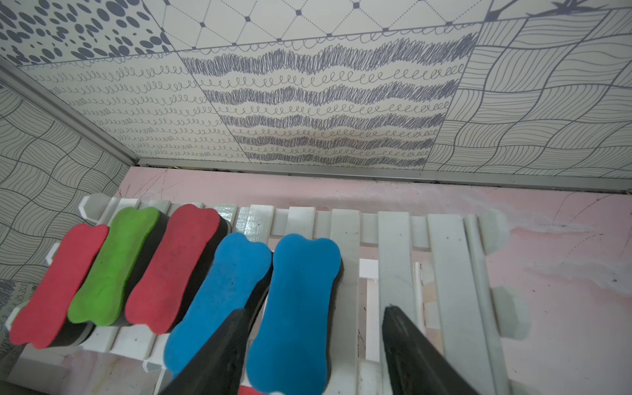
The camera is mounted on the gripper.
Prompt: tool tip to the blue-topped eraser at (310,268), in tool frame
A rough figure will do.
Response: 0 cm left, 0 cm up, 3 cm forward

